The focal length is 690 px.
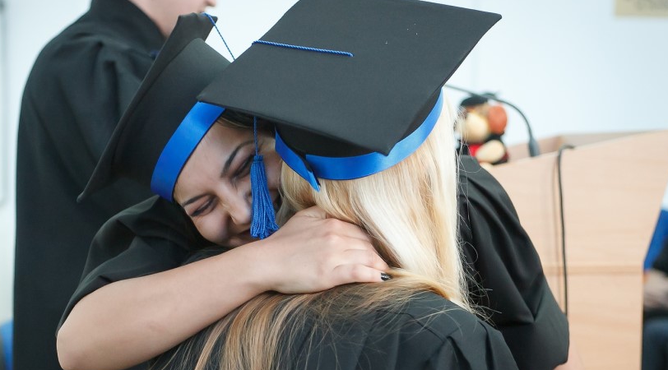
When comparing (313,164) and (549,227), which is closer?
(313,164)

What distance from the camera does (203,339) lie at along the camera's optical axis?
0.95 meters

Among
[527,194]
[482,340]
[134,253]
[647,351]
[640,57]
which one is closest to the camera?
[482,340]

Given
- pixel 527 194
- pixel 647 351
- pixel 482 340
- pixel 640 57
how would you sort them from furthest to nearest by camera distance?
pixel 640 57, pixel 647 351, pixel 527 194, pixel 482 340

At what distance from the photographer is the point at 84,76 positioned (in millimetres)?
1566

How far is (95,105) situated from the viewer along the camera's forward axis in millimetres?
1521

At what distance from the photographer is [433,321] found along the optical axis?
860 mm

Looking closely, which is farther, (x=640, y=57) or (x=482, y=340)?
(x=640, y=57)

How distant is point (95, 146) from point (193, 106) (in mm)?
531

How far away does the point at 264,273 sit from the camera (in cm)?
93

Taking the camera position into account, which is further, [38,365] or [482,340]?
[38,365]

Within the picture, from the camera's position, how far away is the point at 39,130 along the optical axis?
5.27 feet

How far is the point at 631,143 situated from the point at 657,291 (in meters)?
2.53

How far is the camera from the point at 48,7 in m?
5.07

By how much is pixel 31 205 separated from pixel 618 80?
4.78 metres

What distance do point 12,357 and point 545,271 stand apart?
1.26 m

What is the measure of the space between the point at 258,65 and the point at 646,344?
10.4 ft

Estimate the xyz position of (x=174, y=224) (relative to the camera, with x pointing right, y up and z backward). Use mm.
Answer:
(-276, -69, -1182)

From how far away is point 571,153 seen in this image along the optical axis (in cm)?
141

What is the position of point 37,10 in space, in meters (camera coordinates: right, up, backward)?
(-2.21, 1.30, -5.07)

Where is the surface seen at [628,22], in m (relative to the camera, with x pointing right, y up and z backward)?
(2.19, 1.20, -5.35)

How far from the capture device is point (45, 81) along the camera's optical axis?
62.8 inches

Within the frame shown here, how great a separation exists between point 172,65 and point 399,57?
1.22 feet
